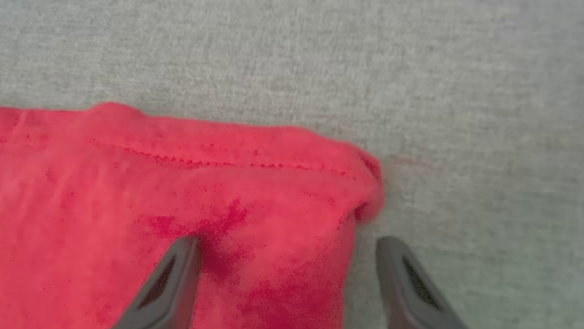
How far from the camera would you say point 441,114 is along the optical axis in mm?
139

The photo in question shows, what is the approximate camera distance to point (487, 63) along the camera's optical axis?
14.4 centimetres

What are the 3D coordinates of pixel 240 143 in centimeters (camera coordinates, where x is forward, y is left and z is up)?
(14.1, 1.6, 0.6)

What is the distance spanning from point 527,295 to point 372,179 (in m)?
0.052

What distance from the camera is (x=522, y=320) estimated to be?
0.368ft

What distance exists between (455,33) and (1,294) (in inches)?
6.73

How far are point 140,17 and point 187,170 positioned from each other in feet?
0.252

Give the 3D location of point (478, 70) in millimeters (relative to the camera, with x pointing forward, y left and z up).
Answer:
(144, -58, 29)

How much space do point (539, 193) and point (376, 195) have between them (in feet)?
0.149

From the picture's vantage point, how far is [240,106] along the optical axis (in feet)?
0.503

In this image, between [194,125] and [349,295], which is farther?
[194,125]

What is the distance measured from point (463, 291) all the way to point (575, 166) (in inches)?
1.91

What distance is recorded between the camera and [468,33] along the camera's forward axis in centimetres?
15.0

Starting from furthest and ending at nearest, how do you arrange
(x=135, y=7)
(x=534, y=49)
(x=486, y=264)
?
(x=135, y=7), (x=534, y=49), (x=486, y=264)

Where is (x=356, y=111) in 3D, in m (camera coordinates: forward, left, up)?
(0.144, -0.020, 0.017)

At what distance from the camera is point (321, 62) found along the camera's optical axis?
0.155 m

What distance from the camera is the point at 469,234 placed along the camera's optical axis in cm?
12.3

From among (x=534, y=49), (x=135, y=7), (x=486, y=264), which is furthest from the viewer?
(x=135, y=7)

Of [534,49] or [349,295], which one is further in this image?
[534,49]

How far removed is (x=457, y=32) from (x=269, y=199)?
8.5 cm

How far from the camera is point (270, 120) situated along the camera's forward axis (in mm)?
149

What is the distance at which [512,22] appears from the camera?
0.149 metres

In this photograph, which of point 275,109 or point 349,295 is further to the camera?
point 275,109
